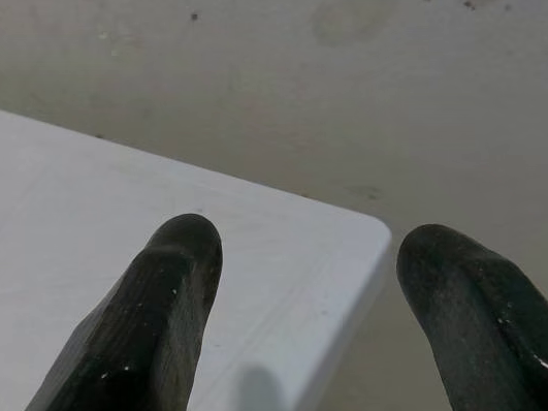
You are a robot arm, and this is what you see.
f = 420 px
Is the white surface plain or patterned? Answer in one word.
Plain
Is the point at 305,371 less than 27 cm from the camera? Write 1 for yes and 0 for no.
1
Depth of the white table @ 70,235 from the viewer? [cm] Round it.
About 29 cm.
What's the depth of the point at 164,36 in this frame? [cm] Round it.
About 49 cm.
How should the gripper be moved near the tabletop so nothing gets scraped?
Slowly, keeping the fingertips clear of it.
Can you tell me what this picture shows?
Two dark gripper fingers are held over the rounded corner of an empty white tabletop, with a dull greyish floor marked by a few dark specks beyond it.
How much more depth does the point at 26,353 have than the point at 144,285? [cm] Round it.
About 13 cm.
